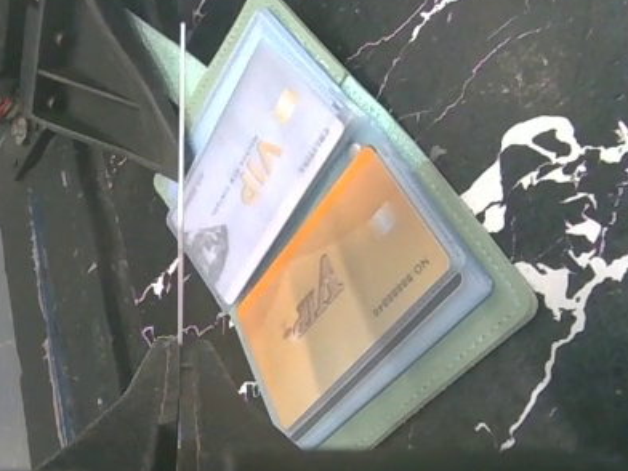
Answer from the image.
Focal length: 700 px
Kindly provide the distance between pixel x=479, y=194 and the card holder at x=505, y=311. (in meters)
=> 0.034 m
Find the distance between pixel x=513, y=285 and the camera. (in meters)
=> 0.199 m, roughly.
Which is further into the scene, pixel x=303, y=385 or the card holder at x=505, y=311?
=> The farther one is pixel x=303, y=385.
Pixel x=348, y=40 is how far from the camera (meters)?
=> Somewhere near 0.255 m.
Find the distance between pixel x=627, y=80 and the camera. (in meters)
=> Estimated at 0.184 m.
Quick one: depth of pixel x=410, y=140 (meters)?
=> Somewhere near 0.228 m.
Not the pixel distance, the real one: how far is pixel x=558, y=386 from pixel x=303, y=385 (meters)?
=> Somewhere around 0.084 m.
